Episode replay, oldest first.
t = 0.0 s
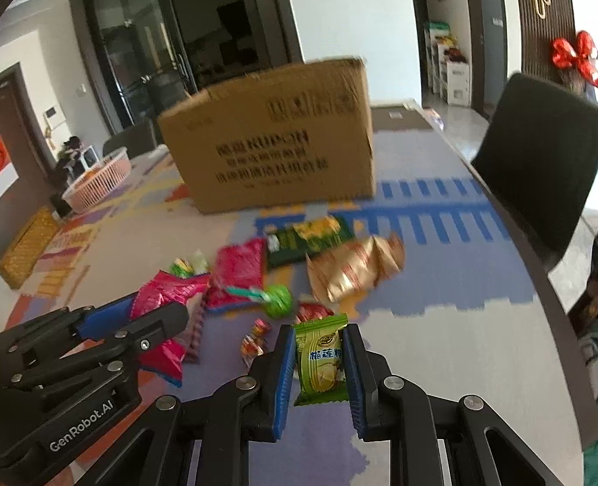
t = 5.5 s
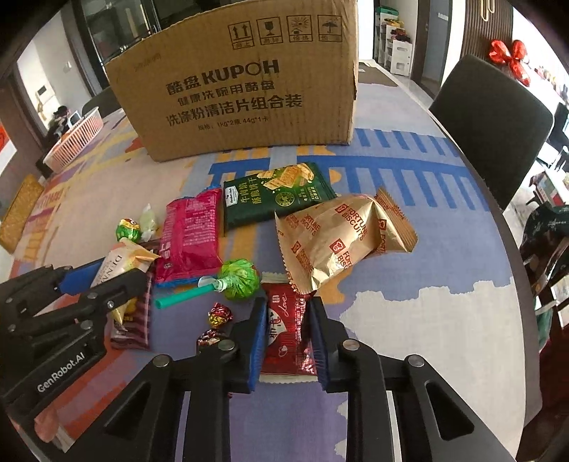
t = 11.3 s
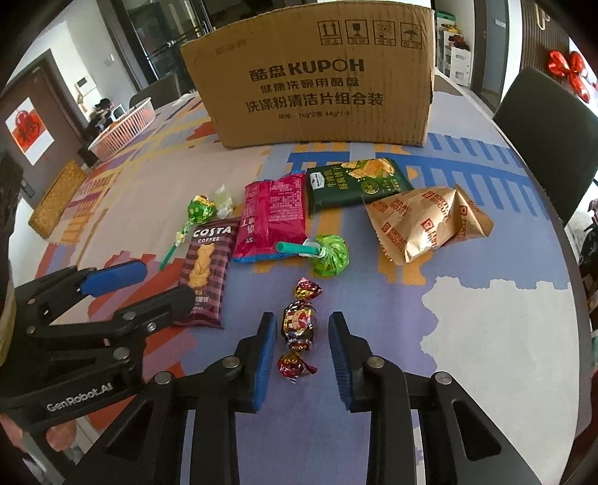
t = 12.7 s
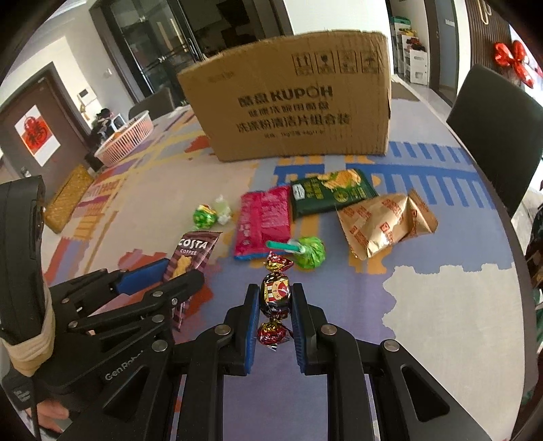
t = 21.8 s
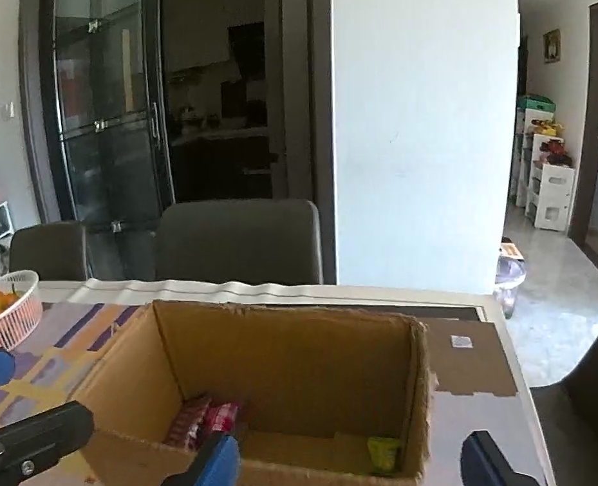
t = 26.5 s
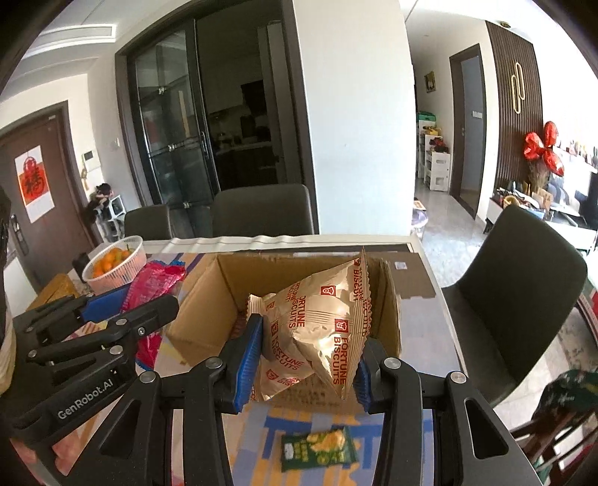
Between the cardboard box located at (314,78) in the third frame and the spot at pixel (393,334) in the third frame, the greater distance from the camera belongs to the cardboard box located at (314,78) in the third frame.
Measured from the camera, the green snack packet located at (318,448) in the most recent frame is 20 cm away.
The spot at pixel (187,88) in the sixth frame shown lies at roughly 114 cm from the camera.
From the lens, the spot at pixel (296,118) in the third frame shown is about 20 cm away.
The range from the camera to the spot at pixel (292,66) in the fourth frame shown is 15 cm.
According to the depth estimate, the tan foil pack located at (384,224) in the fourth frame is 13 cm from the camera.
